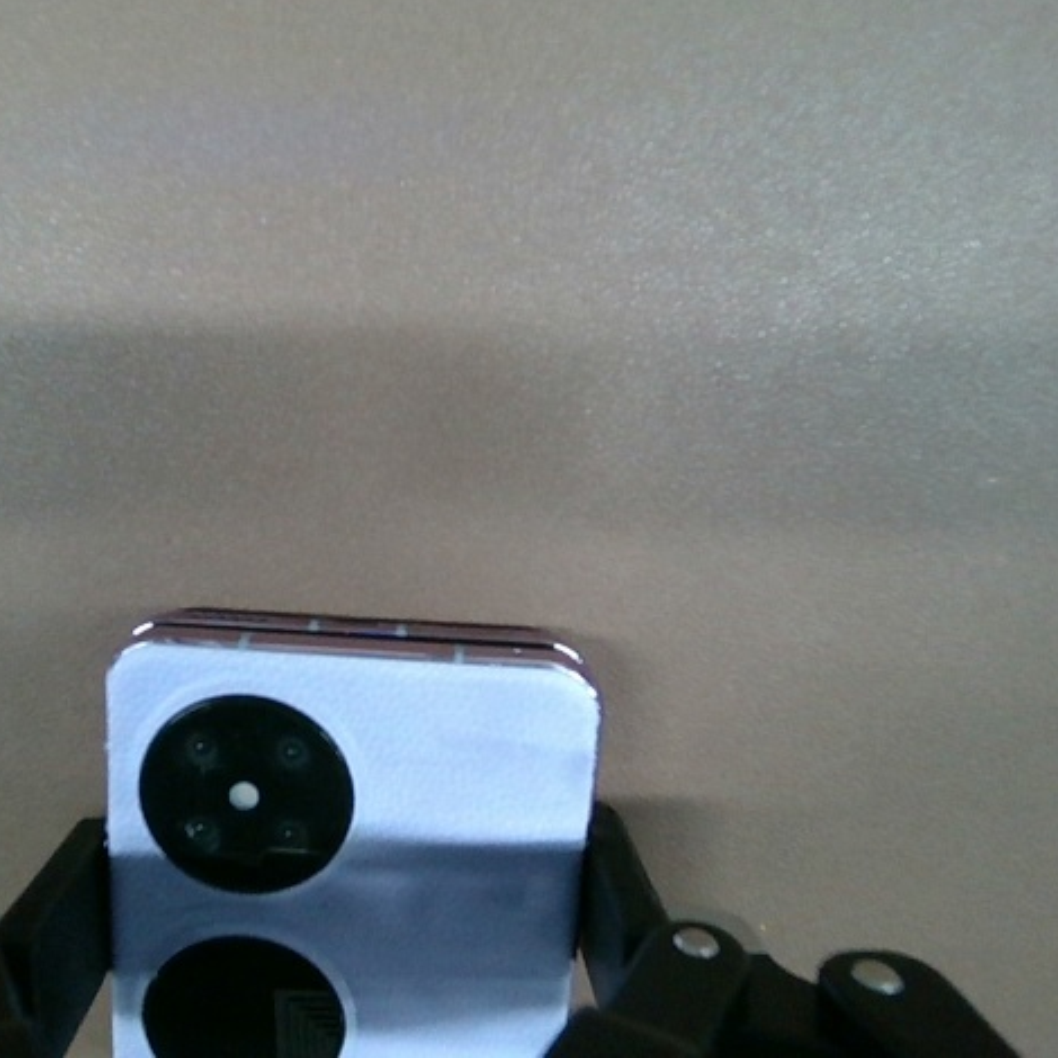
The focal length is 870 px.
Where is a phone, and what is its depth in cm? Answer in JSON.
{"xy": [347, 820], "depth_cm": 12.9}
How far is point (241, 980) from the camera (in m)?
0.133
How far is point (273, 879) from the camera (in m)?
0.130
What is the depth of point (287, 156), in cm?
12.3
